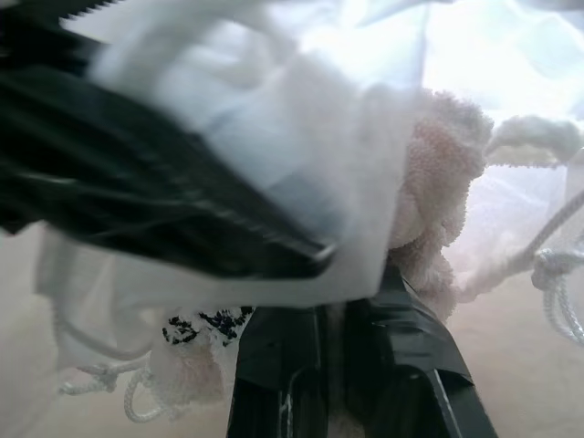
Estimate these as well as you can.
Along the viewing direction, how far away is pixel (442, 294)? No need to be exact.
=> 9 cm.
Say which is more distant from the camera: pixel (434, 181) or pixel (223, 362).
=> Pixel (223, 362).
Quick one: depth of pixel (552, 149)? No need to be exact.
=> 8 cm.
